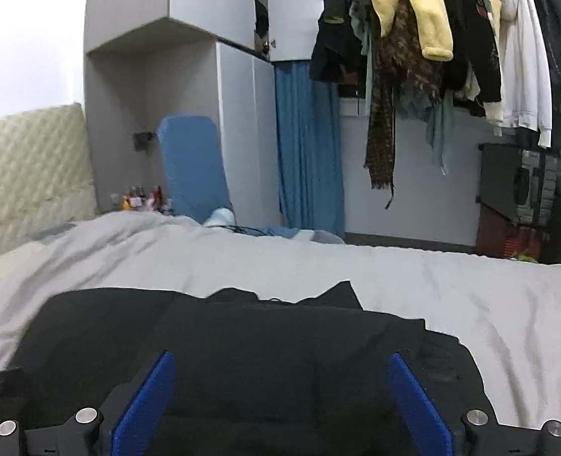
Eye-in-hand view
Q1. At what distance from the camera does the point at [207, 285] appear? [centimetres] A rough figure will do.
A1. 58 centimetres

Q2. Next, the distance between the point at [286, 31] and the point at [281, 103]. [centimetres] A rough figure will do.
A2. 50 centimetres

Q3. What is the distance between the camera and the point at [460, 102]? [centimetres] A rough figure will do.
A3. 155 centimetres

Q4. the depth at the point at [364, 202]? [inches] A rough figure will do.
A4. 82 inches

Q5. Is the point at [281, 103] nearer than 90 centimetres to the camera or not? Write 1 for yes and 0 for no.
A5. 0

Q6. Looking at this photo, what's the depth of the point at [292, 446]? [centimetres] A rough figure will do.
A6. 16 centimetres

